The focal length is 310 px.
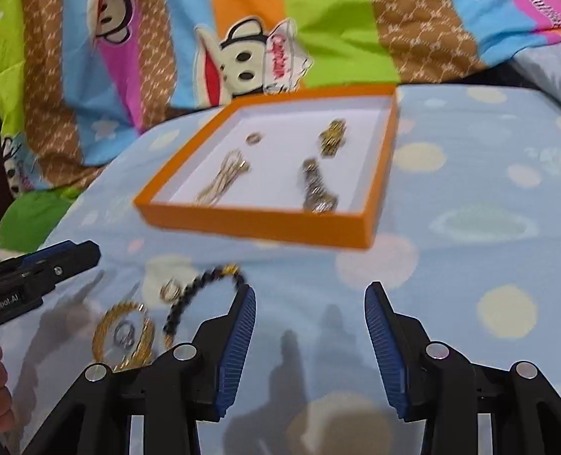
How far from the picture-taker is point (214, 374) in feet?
0.24

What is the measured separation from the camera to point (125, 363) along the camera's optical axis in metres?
0.18

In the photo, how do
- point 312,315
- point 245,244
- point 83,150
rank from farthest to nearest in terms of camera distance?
point 83,150 > point 245,244 > point 312,315

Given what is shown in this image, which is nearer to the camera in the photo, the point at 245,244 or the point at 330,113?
the point at 245,244

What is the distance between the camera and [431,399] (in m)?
0.06

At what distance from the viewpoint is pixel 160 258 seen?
24.2cm

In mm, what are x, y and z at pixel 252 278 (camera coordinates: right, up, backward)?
(-18, -33, -199)

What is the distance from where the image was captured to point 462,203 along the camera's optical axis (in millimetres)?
188

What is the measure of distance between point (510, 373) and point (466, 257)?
4.47 inches

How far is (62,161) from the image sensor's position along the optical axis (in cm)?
56.1

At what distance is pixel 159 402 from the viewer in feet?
0.20

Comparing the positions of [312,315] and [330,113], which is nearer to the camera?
[312,315]

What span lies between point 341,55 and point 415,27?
0.442 feet

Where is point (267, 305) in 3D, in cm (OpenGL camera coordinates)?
(-0.8, -4.7, -18.1)

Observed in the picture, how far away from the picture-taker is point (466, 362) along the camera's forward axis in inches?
2.59

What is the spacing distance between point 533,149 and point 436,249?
0.15 m

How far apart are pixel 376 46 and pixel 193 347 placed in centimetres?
49.6

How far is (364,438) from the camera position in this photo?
0.11 metres

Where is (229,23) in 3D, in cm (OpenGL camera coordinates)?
(-9.9, 35.7, -45.6)

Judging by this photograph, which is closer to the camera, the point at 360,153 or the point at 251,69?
the point at 360,153

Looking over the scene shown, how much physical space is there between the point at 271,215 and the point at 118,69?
642 millimetres

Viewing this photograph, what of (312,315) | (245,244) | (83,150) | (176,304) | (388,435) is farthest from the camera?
(83,150)

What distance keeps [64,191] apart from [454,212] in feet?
2.34
